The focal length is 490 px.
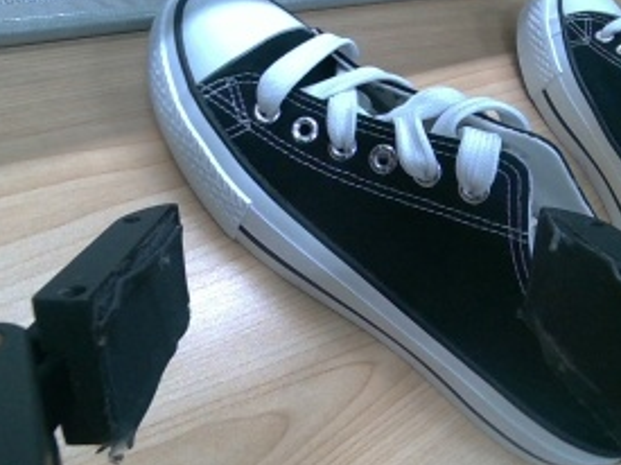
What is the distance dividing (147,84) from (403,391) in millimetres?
173

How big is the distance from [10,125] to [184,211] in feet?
0.24

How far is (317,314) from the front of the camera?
19.1 centimetres

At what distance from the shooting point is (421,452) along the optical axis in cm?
17.6

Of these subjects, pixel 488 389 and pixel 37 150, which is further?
pixel 37 150

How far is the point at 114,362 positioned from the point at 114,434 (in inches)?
0.45

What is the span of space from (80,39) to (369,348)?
18.9 centimetres

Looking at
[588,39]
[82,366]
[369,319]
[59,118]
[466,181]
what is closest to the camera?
[82,366]

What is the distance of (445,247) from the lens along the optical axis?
0.545 ft

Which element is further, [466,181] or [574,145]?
[574,145]

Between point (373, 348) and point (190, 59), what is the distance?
13.5cm

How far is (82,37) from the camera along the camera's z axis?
23.0 centimetres

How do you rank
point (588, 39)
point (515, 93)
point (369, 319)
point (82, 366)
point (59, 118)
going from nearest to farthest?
point (82, 366), point (369, 319), point (59, 118), point (588, 39), point (515, 93)

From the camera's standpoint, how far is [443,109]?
168 mm

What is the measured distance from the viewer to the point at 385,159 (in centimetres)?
16.8

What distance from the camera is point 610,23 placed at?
0.28m

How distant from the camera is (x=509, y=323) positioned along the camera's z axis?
0.16 meters

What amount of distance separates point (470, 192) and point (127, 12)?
0.18 meters

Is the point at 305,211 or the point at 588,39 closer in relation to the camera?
the point at 305,211

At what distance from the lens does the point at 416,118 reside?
16.4 cm

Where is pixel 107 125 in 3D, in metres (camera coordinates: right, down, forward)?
(-0.085, -0.045, 0.209)

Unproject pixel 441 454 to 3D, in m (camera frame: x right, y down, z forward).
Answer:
(0.049, 0.082, 0.177)

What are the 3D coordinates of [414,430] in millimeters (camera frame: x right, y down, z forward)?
(39, 74, 179)
